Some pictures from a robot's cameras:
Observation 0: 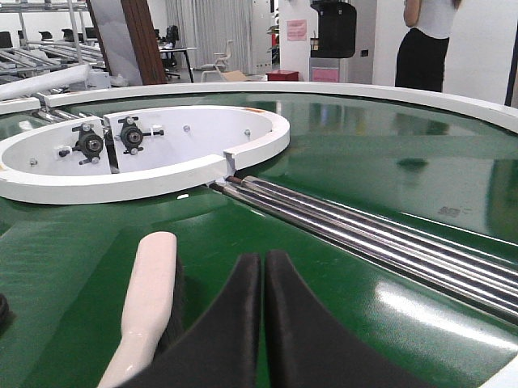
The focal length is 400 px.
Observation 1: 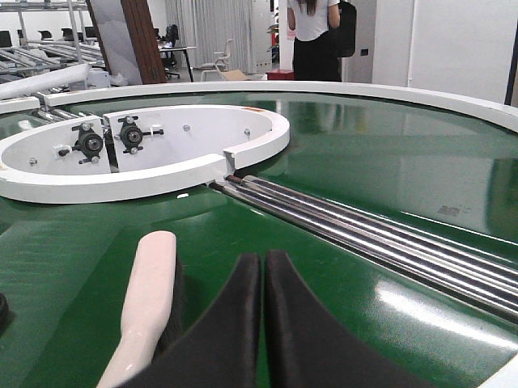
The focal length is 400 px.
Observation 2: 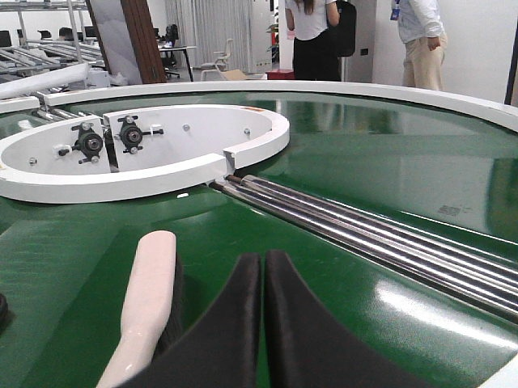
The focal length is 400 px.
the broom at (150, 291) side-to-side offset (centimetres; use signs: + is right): -8
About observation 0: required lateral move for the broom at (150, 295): left
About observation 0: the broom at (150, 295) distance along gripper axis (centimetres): 16
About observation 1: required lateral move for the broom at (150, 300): left
